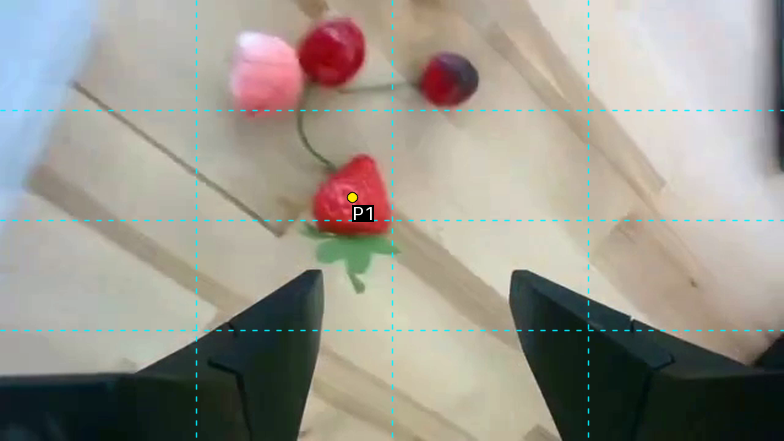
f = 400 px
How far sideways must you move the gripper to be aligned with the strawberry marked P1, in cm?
left by 2.6
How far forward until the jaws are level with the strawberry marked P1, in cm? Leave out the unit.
5.4
